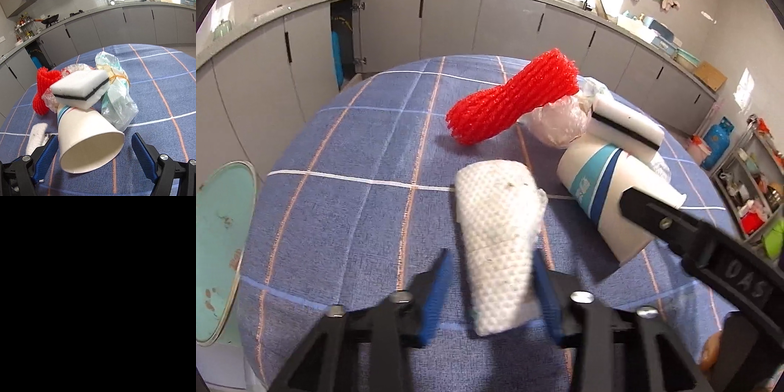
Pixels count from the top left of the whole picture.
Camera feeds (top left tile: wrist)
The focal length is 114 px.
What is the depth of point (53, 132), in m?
0.19
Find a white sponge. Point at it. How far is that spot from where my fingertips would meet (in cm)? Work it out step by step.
Where the fingertips would meet: pixel (94, 136), depth: about 12.9 cm
White sponge: pixel (80, 91), depth: about 11.2 cm
Forward = object depth - fingertip depth = 11.2 - 12.9 = -1.7 cm
Right of the fingertips: about -1.4 cm
Down from the fingertips: about -5.0 cm
Distance = sqrt(forward^2 + right^2 + down^2) = sqrt((-1.7)^2 + (-1.4)^2 + (-5.0)^2) = 5.5 cm
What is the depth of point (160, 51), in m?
0.25
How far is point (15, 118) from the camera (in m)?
0.25
